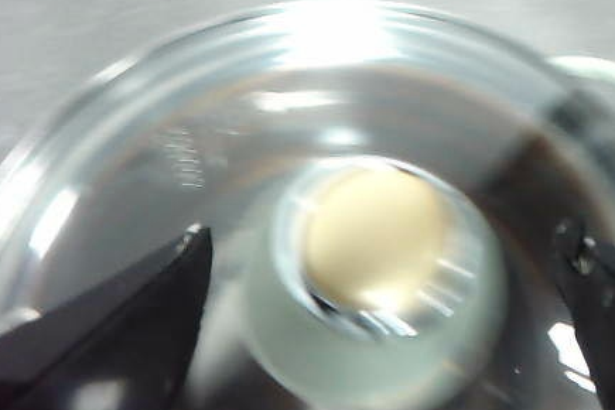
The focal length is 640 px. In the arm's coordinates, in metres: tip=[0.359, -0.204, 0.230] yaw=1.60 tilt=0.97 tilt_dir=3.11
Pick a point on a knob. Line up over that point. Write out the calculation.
Knob: pixel (375, 284)
Where the gripper would land: (377, 280)
Offset right in the picture ≈ -0.001 m
Offset up in the picture ≈ -0.001 m
Picture right, in the arm's axes = (cos(yaw), sin(yaw)) = (cos(1.60), sin(1.60)) = (-0.029, 1.000)
Picture up, in the arm's axes = (-sin(yaw), cos(yaw)) = (-1.000, -0.029)
Move = offset right × picture right + offset up × picture up = -0.001 × (-0.029, 1.000) + (-0.001) × (-1.000, -0.029) = (0.001, -0.001) m
Target = tip + move = (0.359, -0.204) + (0.001, -0.001) = (0.360, -0.205) m
Distance to move = √(0.001² + (-0.001)²) = 0.001 m
Lined up to begin with (within 0.02 m)? 0.001 < 0.02, so yes
